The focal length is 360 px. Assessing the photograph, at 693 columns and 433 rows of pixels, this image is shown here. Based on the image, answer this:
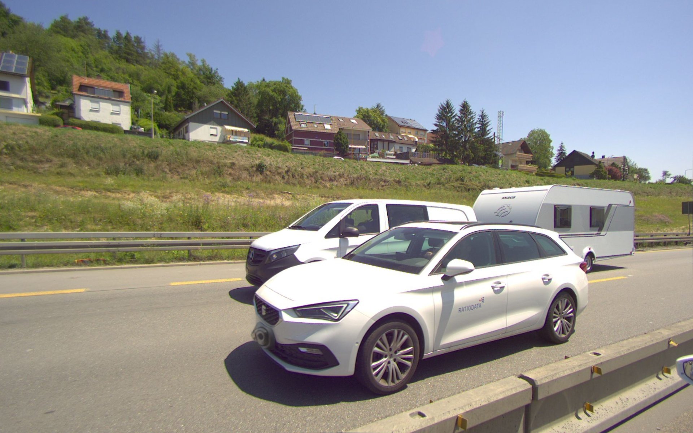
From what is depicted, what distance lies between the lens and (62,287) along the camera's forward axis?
6886 millimetres

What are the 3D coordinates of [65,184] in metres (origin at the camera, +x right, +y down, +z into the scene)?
(-20.76, -2.43, 25.99)

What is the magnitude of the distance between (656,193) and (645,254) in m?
84.1

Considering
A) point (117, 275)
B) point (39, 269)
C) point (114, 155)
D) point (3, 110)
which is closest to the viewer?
point (117, 275)

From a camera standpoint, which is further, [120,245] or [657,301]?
[120,245]

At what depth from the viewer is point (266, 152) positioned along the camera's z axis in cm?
4481

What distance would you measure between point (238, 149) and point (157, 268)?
117 ft

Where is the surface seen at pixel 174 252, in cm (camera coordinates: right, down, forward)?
(-561, 103, 1141)

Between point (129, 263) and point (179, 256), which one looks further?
point (179, 256)

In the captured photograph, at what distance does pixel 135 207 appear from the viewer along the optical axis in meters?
15.7

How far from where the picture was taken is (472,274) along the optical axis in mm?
3661

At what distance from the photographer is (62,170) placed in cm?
2894

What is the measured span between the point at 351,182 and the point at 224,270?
126 ft

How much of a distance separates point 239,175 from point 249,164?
277cm

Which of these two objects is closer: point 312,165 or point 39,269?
point 39,269

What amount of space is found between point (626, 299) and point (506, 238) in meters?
4.47

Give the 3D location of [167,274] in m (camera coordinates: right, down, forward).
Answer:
(-4.37, 1.28, 8.54)

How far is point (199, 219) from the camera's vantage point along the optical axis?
15.9m

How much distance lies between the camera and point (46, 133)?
105ft

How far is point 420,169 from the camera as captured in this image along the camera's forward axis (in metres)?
55.0

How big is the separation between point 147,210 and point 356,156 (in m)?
51.9

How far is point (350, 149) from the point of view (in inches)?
2532

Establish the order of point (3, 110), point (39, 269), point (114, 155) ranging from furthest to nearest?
1. point (3, 110)
2. point (114, 155)
3. point (39, 269)
